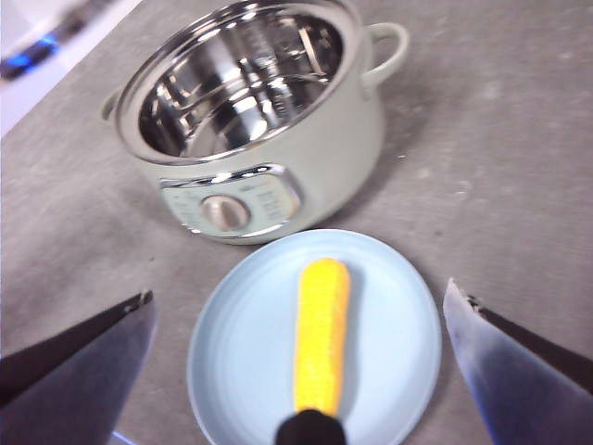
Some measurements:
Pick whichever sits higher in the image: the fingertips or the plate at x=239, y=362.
In the image, the fingertips appear higher than the plate at x=239, y=362.
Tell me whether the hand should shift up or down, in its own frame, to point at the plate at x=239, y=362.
It's down.
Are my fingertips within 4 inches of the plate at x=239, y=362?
no
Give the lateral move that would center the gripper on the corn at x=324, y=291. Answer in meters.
About 0.017 meters to the right, I think.
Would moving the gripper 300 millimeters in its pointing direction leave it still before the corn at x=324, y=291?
no
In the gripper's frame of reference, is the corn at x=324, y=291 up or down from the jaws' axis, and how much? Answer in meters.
Move 0.097 meters down.
